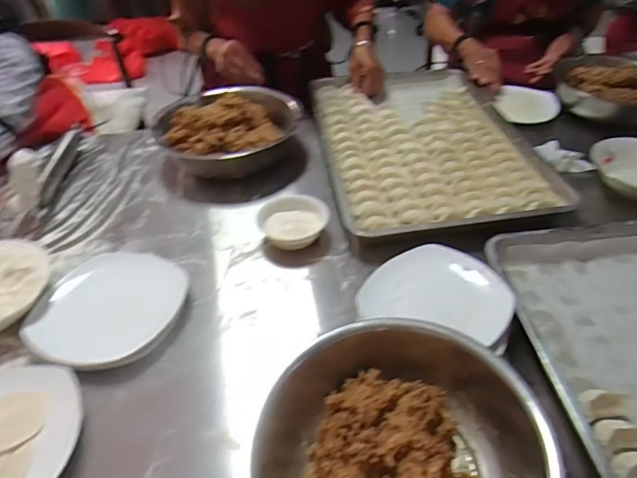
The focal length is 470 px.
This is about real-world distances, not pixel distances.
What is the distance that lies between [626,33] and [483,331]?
53.18 inches

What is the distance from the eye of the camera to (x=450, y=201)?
774 millimetres

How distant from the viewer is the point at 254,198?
33.54 inches

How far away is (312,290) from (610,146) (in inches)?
24.24

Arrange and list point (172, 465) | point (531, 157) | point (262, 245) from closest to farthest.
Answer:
point (172, 465) < point (262, 245) < point (531, 157)

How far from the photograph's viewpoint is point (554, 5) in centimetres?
117.2

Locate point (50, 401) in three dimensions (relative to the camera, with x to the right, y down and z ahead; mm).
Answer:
(-292, 178, 550)

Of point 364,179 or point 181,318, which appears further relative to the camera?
point 364,179

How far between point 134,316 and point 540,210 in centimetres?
61.8

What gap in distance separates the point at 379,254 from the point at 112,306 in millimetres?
385

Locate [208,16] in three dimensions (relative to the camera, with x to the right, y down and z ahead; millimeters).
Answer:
(-257, -526, 1133)

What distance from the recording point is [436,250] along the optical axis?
25.97 inches

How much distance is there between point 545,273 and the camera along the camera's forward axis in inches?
26.76

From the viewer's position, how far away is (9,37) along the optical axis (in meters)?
0.920

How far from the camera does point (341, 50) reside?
1.286 metres

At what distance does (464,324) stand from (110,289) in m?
0.456

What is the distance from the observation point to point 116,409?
21.81 inches

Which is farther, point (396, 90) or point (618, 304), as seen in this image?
point (396, 90)

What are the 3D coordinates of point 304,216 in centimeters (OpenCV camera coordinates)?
(-2.1, -3.6, 75.5)

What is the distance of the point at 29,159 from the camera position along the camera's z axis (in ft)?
2.565

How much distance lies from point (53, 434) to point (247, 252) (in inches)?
13.36

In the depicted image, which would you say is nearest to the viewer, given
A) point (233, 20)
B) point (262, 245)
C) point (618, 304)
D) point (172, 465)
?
point (172, 465)
